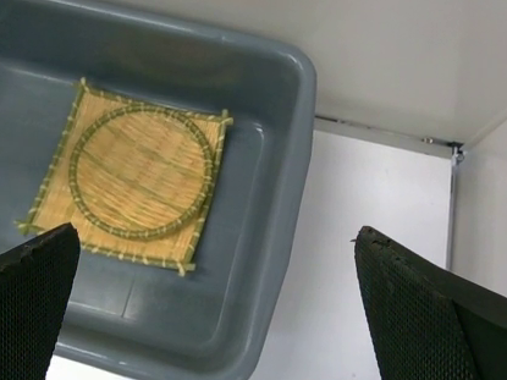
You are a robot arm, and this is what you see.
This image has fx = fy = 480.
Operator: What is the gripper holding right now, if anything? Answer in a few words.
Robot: Nothing, it's empty.
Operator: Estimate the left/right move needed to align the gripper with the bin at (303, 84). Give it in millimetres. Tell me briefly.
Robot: It's 78 mm to the right.
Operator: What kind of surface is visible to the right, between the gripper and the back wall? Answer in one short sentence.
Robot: It is a plain white surface.
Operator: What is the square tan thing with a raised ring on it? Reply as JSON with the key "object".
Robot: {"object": "woven tray"}
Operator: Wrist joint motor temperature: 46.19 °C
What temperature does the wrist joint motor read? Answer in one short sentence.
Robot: The wrist joint motor reads 46.19 °C.
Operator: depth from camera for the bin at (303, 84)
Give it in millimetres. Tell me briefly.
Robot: The bin at (303, 84) sits about 518 mm away.
